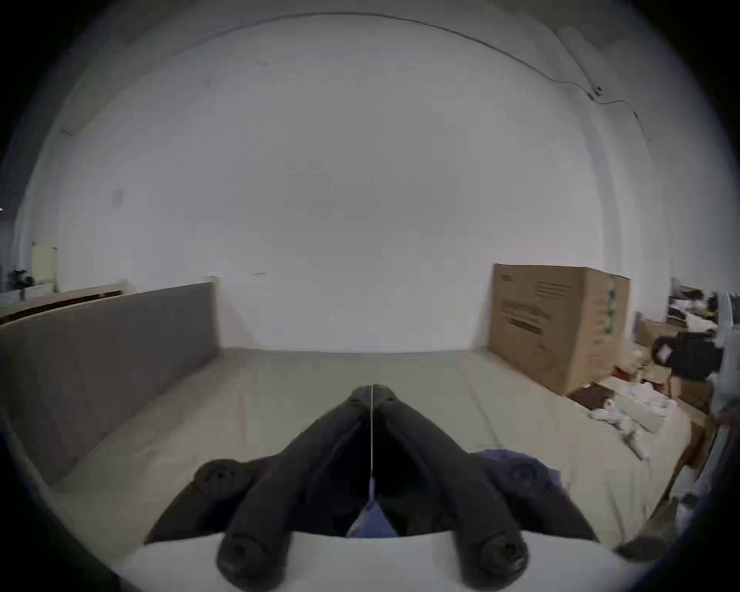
The spot at pixel [330, 360] is how far from the spot at pixel [277, 209]? Give it in mm. Tell me briefly.
802 millimeters
Give me the depth of the spot at pixel [277, 209]. Give it in mm. Tell me briefly.
About 991 millimeters.
What's the depth to the spot at pixel [464, 184]? Give it in mm. Tell me briefly.
Looks like 1054 millimeters.
What's the camera depth reading for the spot at pixel [369, 378]? Give it in mm. Tell me briefly.
About 854 millimeters from the camera.
Find the distance between the spot at pixel [422, 355] and the camera. Give it in mm. Tell me briefly.
1114 millimeters.
How far does the spot at pixel [438, 351] lie from the point of view of this shot? Give it in mm. Answer in a sentence.
It's about 1141 millimeters away.
The spot at pixel [330, 360] is how far from the camera? Give it in mm. Tell me briefly.
Looks like 1035 millimeters.
